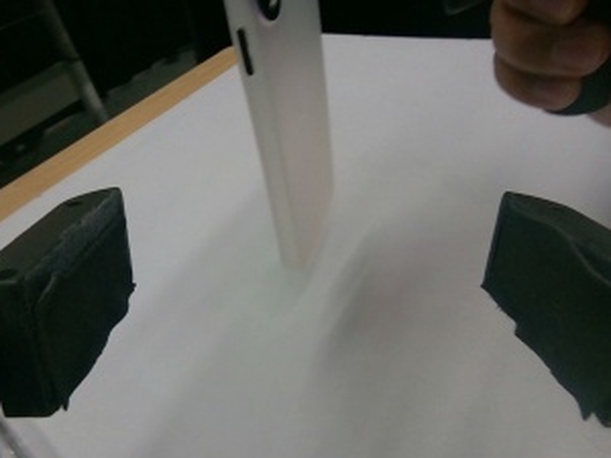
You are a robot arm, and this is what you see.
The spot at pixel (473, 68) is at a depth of 0.452 meters.
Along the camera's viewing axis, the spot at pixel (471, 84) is 0.429 meters out.
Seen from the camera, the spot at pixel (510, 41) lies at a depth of 0.159 meters.
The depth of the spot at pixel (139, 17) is 2.267 meters.
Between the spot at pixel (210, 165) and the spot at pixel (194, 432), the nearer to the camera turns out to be the spot at pixel (194, 432).
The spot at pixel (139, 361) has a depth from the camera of 0.240 meters.
